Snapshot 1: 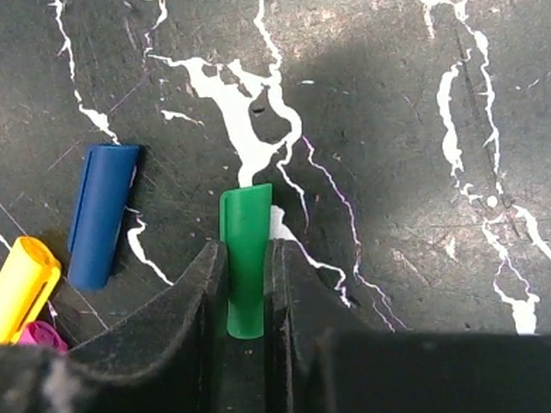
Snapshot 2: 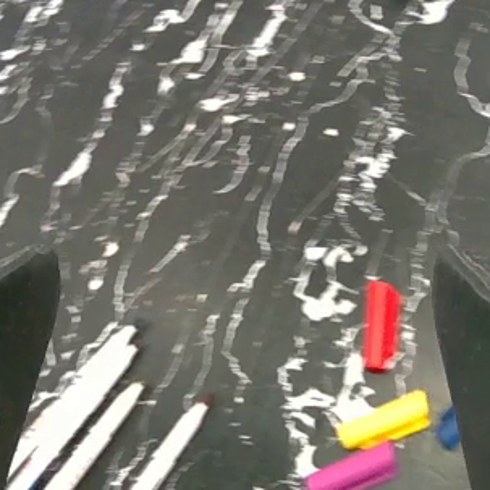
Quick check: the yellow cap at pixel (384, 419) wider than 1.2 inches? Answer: no
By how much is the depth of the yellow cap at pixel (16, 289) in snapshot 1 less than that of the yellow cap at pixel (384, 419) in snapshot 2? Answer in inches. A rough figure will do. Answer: 5 inches
